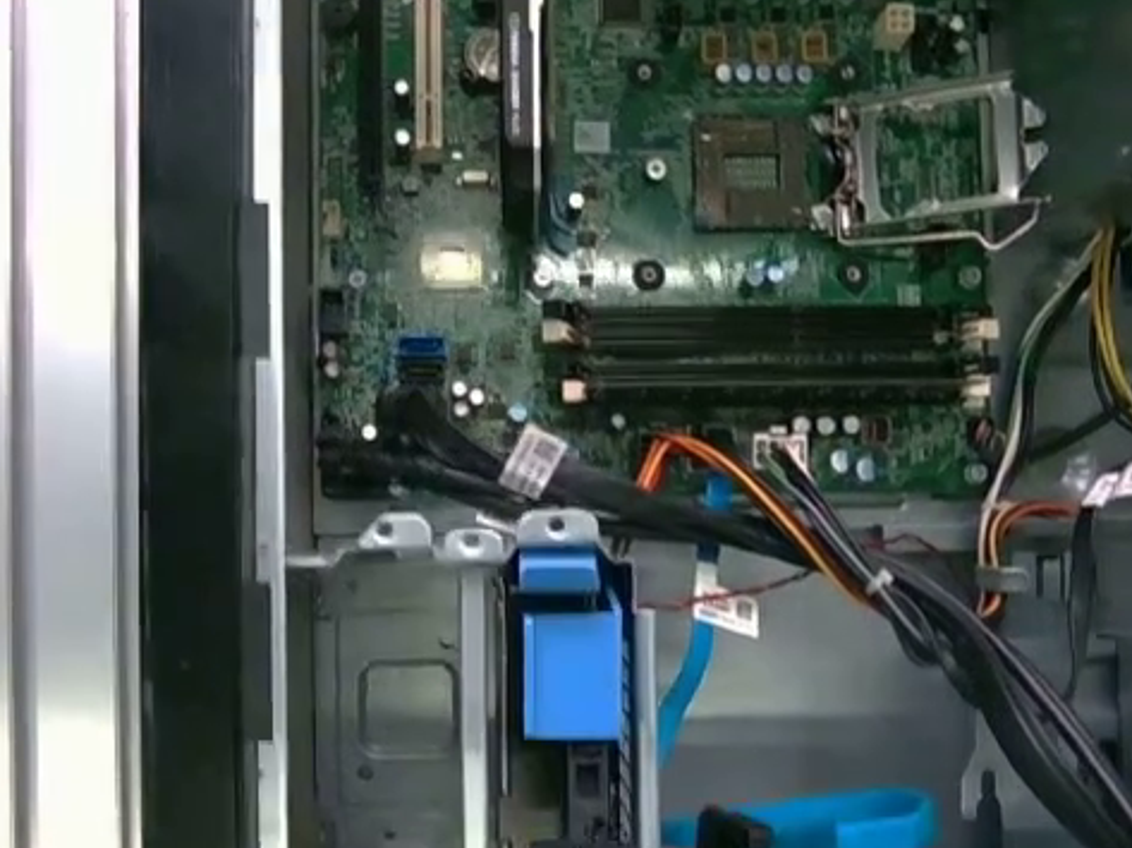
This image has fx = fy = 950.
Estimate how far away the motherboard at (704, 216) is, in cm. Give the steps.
Physical size ≈ 22.1 cm
Opposite edges: (321, 216), (946, 216)
Size in the image = 946 - 321 = 625 px
Depth = focal length * physical size / size in the image = 950 * 22.1 / 625 = 33.6 cm
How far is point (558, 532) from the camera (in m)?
0.201
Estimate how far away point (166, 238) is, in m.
0.185
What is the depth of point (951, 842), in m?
0.359
